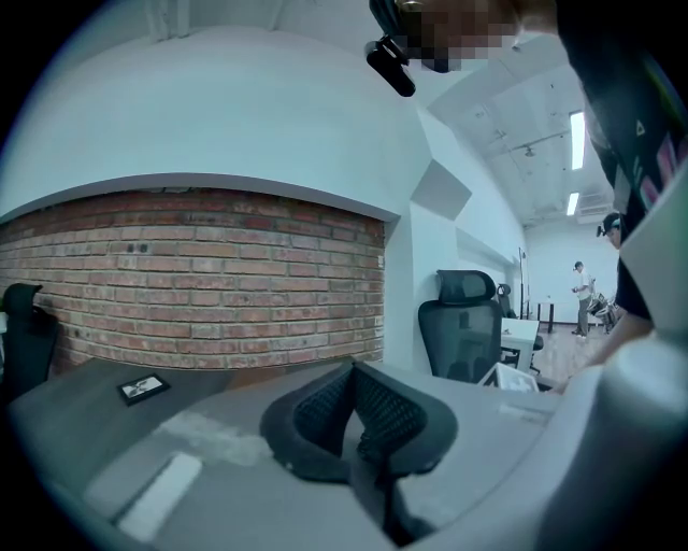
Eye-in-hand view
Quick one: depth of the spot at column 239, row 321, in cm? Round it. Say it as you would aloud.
fifty-one centimetres
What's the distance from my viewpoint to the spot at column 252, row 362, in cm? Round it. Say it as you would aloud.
fifty-two centimetres
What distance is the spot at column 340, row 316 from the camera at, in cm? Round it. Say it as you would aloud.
sixty-nine centimetres
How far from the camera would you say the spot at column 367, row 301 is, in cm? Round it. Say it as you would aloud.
seventy-six centimetres
